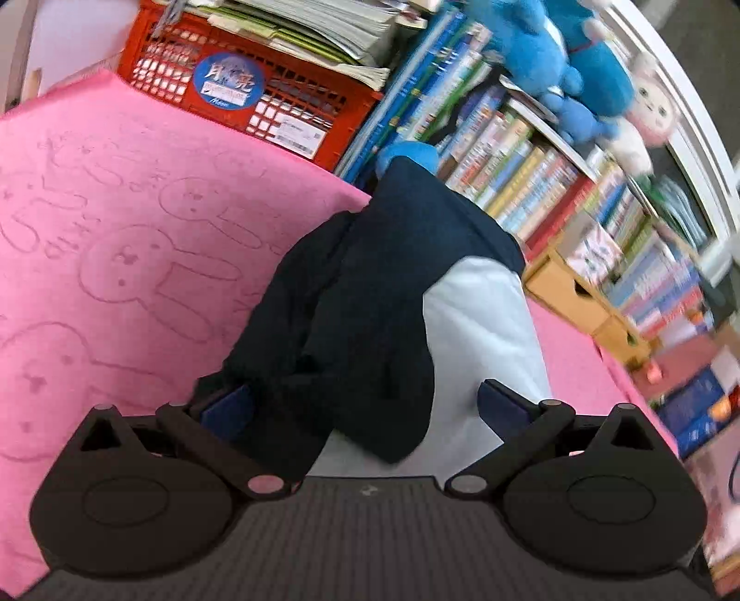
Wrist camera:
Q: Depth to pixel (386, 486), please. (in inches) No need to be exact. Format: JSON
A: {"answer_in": 2}
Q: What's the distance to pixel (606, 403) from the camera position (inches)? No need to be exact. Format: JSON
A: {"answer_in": 18}
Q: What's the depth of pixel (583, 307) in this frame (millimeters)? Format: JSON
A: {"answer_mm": 574}
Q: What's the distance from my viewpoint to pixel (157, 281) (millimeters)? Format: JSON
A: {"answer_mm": 183}
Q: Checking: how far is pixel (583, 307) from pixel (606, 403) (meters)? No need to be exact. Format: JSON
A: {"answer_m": 0.20}
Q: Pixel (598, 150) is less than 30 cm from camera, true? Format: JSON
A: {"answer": false}
